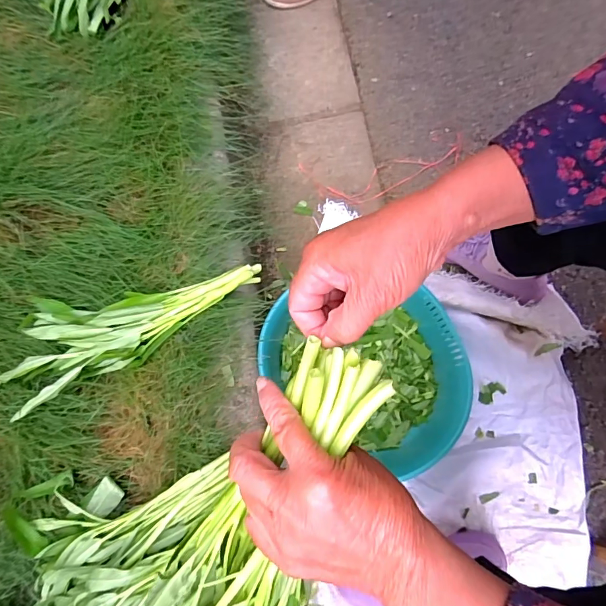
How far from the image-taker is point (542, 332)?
0.656m

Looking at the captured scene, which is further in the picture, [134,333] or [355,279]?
[134,333]

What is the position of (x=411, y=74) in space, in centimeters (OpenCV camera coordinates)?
(21.7, -45.9, 83.3)

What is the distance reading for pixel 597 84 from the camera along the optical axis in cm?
23.2

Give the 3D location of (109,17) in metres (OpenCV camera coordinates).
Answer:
(-0.374, -0.550, 0.795)

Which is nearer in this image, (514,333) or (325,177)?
(514,333)

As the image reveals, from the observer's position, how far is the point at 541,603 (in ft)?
0.716

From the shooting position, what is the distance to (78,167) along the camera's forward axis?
729 mm

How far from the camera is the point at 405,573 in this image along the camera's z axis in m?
0.226

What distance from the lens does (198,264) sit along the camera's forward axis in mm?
616

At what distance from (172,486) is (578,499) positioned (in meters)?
0.591

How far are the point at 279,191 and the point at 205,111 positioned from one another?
0.644 ft

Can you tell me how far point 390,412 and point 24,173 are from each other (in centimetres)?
73.5

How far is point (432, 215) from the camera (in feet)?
0.782

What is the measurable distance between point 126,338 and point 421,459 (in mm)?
453

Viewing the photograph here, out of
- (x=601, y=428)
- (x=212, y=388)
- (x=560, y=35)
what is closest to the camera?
(x=212, y=388)

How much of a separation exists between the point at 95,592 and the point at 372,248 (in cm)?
50.3

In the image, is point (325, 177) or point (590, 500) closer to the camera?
point (590, 500)

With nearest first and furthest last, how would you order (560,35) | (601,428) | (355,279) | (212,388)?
(355,279) < (212,388) < (601,428) < (560,35)

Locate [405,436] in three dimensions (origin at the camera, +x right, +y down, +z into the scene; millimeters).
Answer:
(162, 212, 664)

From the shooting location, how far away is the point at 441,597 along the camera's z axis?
219 mm

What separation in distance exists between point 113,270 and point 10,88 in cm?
46.4

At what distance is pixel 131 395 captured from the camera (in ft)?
2.063
